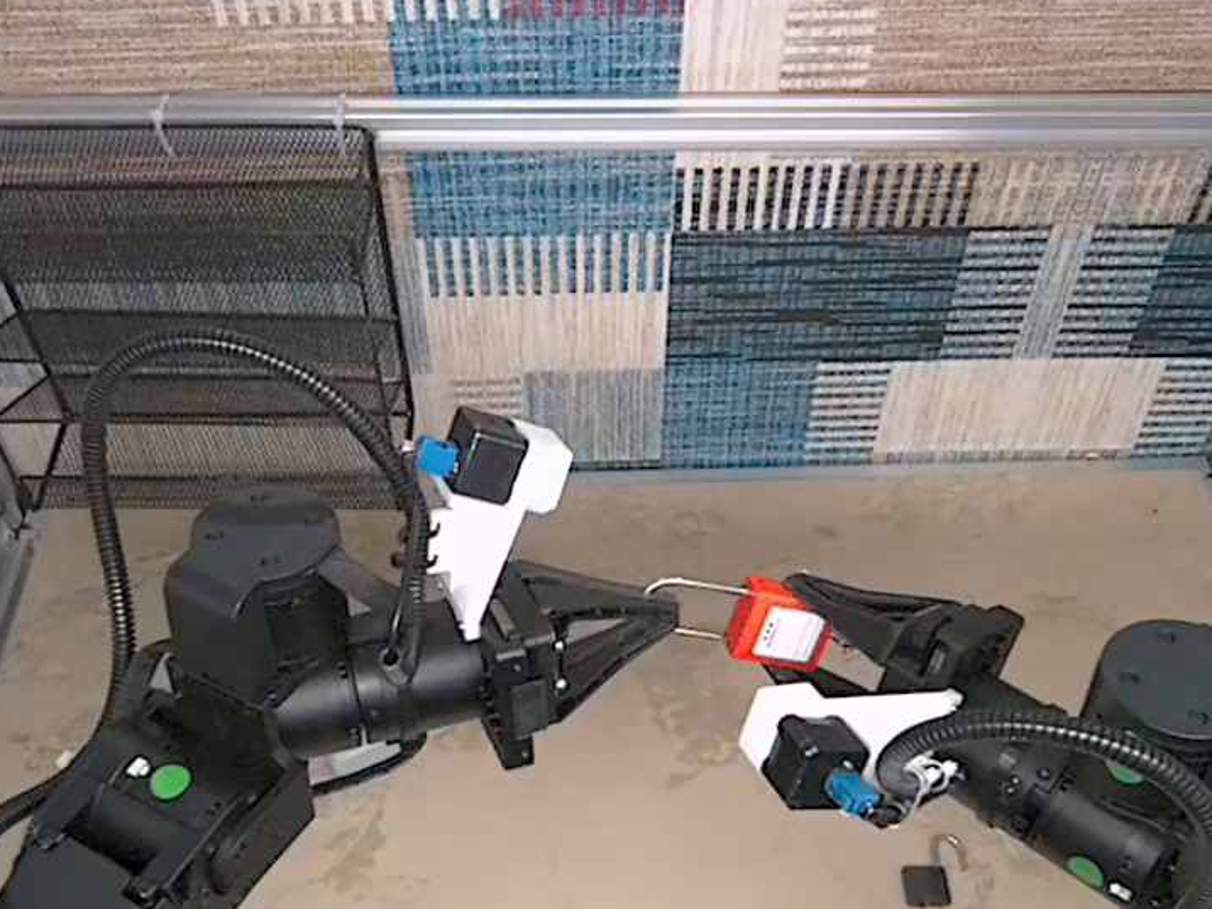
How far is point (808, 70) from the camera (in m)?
0.975
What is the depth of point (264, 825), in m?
0.503
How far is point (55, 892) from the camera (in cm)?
47.2
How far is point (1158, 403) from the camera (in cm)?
124.1
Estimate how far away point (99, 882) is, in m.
0.474
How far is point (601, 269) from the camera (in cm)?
111.2
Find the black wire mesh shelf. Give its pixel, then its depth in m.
(49, 249), 1.062 m
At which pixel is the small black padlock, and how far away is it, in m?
(918, 884), 0.967 m
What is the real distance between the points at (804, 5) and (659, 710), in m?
0.549
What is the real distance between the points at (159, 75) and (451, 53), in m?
0.217
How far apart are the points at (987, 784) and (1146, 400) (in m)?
0.834
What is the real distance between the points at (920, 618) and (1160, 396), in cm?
80.7
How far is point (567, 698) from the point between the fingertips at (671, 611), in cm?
6.7
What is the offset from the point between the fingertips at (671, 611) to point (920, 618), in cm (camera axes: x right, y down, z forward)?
10.7, 0.3, -4.4
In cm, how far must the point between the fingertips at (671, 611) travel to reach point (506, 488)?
11.7
